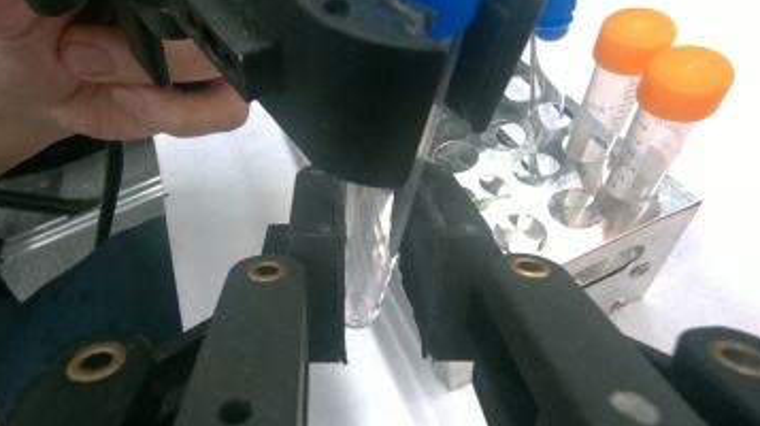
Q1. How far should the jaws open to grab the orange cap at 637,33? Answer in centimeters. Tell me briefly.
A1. The breadth of the orange cap at 637,33 is about 1.8 centimeters.

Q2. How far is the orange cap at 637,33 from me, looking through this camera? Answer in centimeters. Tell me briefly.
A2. The orange cap at 637,33 is at a depth of 13.9 centimeters.

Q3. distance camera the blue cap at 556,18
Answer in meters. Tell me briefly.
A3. Looking through the camera, the blue cap at 556,18 is about 0.165 meters away.

